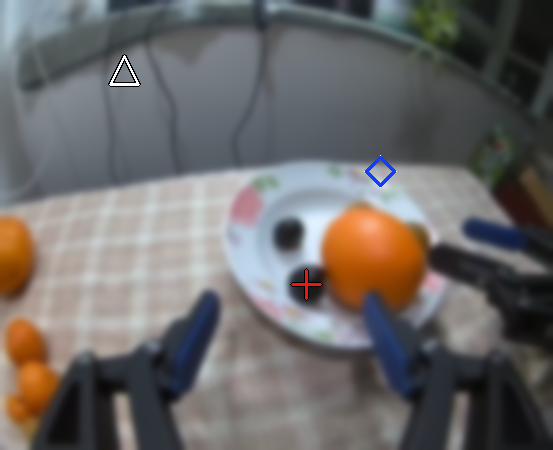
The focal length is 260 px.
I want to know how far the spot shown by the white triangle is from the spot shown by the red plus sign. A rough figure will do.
398mm or so.
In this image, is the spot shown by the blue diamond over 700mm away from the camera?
nope
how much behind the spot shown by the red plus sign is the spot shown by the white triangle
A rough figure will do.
I'd say 132mm.
